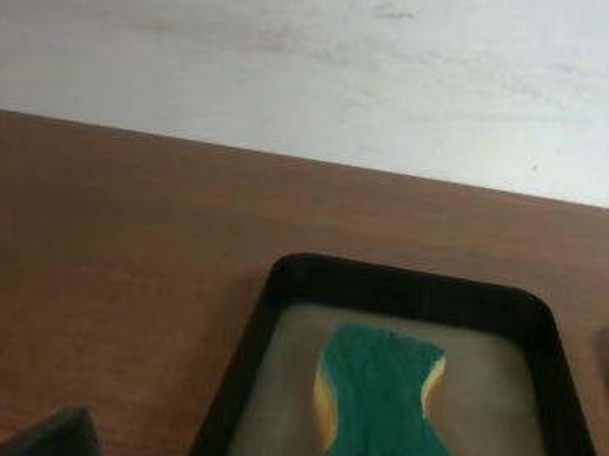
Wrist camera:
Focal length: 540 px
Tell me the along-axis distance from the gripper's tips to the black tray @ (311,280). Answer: 0.255 m
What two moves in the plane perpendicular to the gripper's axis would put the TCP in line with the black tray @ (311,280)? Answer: left: 0.038 m, down: 0.117 m
